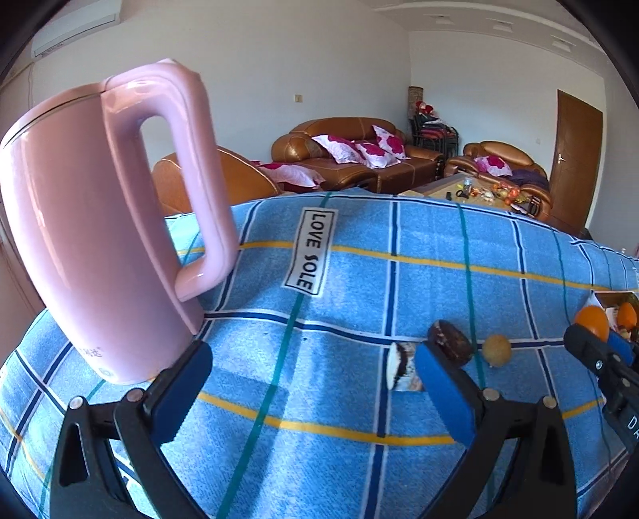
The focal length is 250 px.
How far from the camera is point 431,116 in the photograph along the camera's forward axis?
9.307 feet

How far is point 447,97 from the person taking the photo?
2.749 m

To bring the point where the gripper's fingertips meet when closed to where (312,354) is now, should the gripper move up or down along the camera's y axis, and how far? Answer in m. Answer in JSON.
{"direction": "down", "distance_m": 0.023}

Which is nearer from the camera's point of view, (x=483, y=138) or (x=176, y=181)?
(x=176, y=181)

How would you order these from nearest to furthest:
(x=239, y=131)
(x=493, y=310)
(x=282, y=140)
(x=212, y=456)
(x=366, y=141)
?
1. (x=212, y=456)
2. (x=493, y=310)
3. (x=239, y=131)
4. (x=282, y=140)
5. (x=366, y=141)

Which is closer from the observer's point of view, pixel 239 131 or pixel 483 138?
pixel 239 131

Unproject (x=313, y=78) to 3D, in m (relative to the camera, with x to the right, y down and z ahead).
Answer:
(0.015, -2.095, 2.022)

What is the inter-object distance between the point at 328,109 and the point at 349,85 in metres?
0.527

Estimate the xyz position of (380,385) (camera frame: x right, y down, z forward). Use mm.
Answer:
(46, 76, 149)

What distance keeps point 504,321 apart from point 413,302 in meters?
0.097

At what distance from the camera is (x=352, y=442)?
116mm

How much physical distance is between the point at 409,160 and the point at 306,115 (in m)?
1.262

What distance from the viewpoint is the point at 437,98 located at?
288.5 cm

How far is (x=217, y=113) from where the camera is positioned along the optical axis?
1637 mm

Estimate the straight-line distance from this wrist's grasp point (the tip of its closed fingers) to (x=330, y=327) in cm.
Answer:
5.8

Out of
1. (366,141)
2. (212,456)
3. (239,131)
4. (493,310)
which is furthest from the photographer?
(366,141)

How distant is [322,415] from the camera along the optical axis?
131 mm

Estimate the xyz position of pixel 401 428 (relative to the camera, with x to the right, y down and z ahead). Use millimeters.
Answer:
(55, 96, 122)

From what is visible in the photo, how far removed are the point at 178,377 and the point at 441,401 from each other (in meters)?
0.100

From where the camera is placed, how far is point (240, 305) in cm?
20.8

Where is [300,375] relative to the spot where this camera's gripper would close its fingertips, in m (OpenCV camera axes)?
(-0.008, 0.034, 0.024)

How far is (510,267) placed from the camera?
198 millimetres

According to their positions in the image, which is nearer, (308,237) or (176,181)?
(308,237)

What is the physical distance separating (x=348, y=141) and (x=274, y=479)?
2.439 m

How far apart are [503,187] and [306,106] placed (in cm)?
205.1

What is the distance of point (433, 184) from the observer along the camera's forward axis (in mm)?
1530

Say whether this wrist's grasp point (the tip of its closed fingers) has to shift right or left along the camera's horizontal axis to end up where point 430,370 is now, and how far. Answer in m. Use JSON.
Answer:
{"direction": "right", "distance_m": 0.051}
